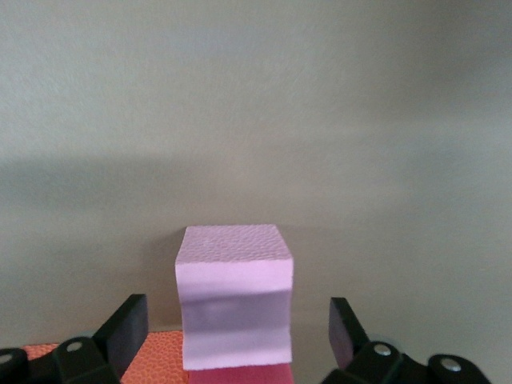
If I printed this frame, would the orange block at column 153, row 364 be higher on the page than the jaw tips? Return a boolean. False.
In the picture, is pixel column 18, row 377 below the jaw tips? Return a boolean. True.
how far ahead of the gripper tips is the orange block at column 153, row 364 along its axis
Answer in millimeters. Approx. 24 mm.
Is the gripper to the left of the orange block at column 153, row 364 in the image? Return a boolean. false
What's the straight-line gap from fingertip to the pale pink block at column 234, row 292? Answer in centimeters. Around 1.5 cm to the pale pink block at column 234, row 292.
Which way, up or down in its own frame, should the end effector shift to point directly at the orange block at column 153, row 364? To aim directly at the orange block at column 153, row 364, the end effector must shift, in its own frame, down.
